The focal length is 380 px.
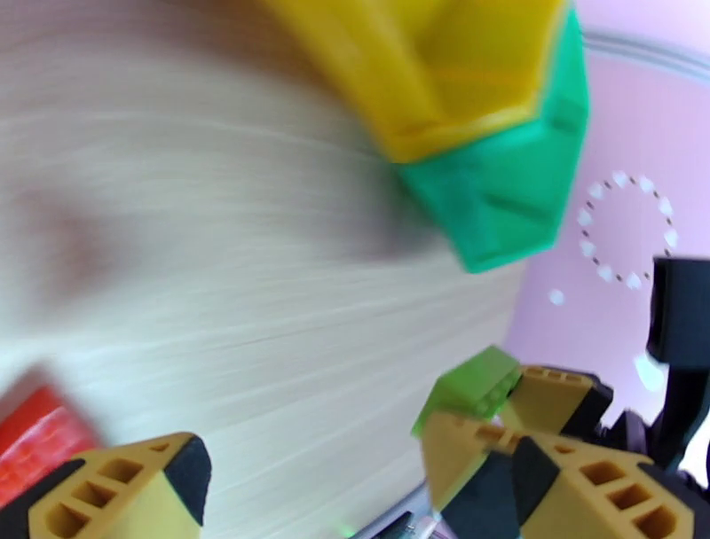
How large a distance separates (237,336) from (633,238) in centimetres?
53.7

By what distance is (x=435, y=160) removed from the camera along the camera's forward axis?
15.7 cm

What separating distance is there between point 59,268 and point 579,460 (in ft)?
0.53

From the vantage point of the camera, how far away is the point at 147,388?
0.13 meters

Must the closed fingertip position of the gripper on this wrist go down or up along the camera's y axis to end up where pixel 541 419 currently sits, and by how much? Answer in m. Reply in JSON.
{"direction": "down", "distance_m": 0.025}

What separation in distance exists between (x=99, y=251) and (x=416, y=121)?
0.13 meters

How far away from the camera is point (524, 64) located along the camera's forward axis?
5.47 inches

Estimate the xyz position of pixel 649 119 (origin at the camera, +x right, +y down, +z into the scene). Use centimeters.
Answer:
(43.7, -23.6, 37.5)

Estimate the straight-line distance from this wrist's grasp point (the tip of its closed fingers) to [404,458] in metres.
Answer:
0.31

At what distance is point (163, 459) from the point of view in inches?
2.83

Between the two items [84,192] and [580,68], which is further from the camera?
[580,68]

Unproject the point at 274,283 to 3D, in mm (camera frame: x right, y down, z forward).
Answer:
(-37, 3, 167)

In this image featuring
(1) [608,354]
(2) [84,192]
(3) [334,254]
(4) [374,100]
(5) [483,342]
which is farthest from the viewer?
(1) [608,354]

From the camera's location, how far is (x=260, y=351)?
172mm

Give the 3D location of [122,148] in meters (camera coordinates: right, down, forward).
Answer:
(-0.078, -0.043, 0.099)

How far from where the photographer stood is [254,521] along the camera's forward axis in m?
0.21

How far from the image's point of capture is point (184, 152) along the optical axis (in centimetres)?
11.6

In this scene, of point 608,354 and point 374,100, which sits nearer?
point 374,100

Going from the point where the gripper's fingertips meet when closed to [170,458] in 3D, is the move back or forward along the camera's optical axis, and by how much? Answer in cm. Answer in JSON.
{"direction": "back", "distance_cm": 1.8}

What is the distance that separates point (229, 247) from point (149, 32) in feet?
0.30

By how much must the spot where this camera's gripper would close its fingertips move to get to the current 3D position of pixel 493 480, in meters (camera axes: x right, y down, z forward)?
(0.044, 0.022, 0.017)

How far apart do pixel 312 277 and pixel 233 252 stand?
48mm

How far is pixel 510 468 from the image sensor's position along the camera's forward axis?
4.07 inches

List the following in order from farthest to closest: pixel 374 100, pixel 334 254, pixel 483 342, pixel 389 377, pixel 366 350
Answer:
pixel 483 342 > pixel 389 377 > pixel 366 350 > pixel 334 254 > pixel 374 100

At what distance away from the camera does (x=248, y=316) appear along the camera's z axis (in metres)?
0.16

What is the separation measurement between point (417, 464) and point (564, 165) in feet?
1.18

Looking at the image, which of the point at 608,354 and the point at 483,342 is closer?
the point at 483,342
